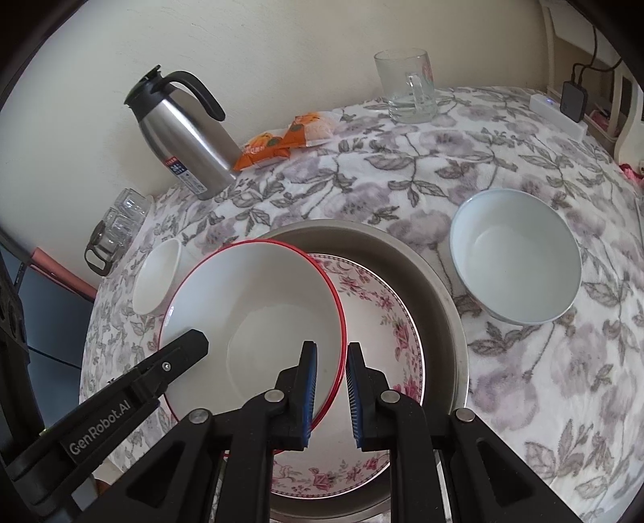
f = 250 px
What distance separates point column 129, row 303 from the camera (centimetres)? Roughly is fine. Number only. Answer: 38
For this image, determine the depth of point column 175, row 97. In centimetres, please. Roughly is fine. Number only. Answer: 26
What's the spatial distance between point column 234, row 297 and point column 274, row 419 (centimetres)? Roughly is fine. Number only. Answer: 11
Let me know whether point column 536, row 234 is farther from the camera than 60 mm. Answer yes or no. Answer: Yes
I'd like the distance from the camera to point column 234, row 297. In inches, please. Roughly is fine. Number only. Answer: 6
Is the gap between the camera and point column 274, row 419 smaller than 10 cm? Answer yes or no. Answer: Yes
